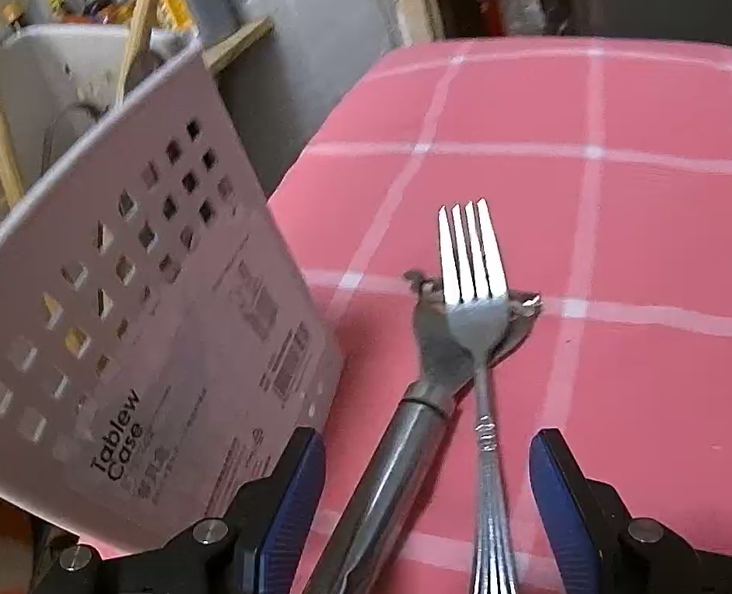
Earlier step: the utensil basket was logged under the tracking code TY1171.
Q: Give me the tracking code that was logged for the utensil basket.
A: The tracking code logged for the utensil basket was TY1171.
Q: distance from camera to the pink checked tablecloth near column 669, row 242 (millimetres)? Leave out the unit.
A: 182
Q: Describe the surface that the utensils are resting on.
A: They are resting on a pink surface with a pattern of pale crossing lines.
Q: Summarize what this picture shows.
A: A metal fork lies across another metal utensil with a thick handle on a pink checked surface, beside a pale perforated basket, with two gripper fingers in the foreground.
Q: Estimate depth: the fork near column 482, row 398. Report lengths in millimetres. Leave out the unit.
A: 161
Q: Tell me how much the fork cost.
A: I can't tell what the fork cost from a photo.
